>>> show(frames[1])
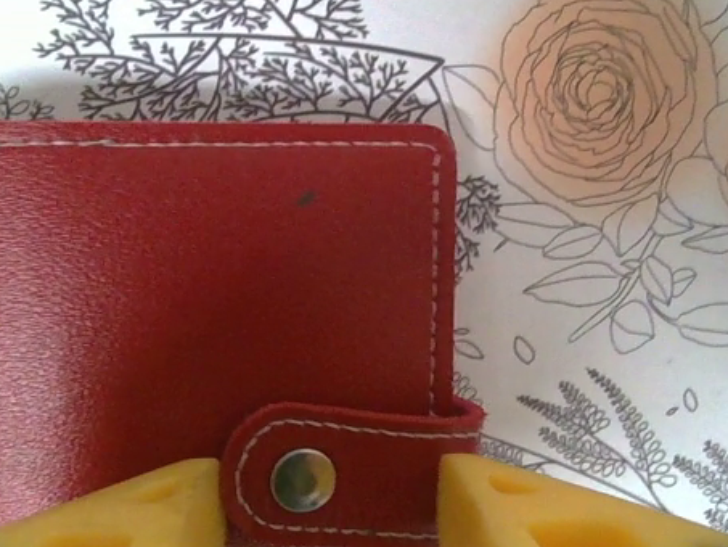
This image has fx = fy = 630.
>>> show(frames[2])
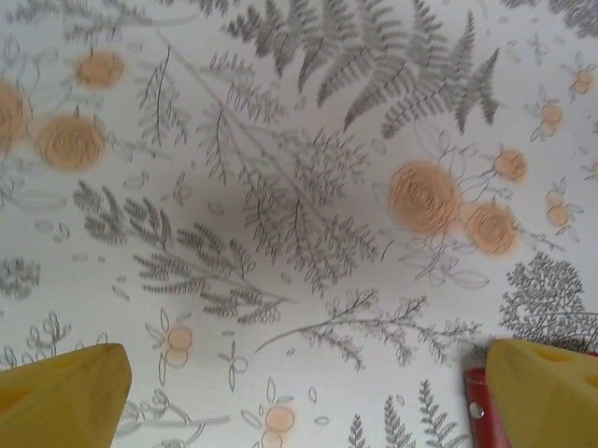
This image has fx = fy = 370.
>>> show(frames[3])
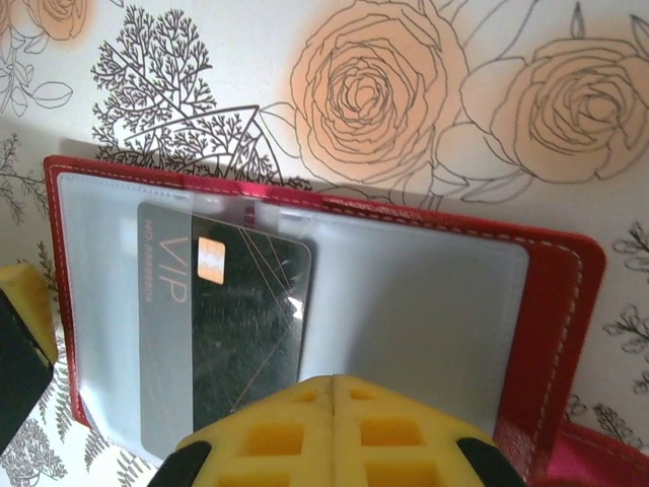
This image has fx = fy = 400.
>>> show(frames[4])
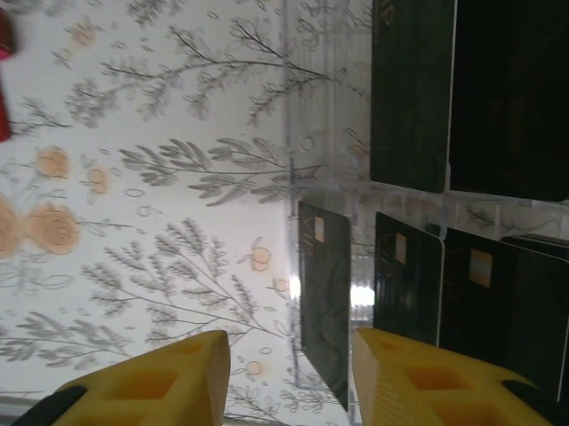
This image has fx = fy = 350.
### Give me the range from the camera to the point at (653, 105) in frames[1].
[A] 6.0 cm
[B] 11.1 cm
[B]

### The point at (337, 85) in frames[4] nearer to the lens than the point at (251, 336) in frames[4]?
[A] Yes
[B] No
[A]

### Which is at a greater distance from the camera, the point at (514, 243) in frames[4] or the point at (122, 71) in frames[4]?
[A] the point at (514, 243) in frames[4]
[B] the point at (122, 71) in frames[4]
[B]

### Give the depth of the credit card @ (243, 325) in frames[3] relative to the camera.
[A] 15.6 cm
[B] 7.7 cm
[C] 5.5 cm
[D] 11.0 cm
[D]

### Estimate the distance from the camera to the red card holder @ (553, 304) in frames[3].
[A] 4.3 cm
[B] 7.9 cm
[B]

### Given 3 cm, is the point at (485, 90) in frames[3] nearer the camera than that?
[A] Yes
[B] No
[B]

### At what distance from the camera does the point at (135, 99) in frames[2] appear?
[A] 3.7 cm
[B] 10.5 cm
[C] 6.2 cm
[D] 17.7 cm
[D]

